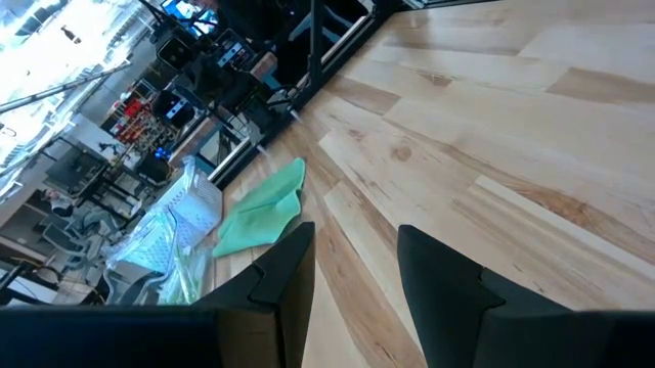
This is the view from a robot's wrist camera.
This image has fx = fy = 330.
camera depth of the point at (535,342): 4.6 cm
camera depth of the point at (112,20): 442.5 cm
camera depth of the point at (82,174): 477.7 cm
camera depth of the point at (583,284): 18.8 cm
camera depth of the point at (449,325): 7.2 cm
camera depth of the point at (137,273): 62.9 cm
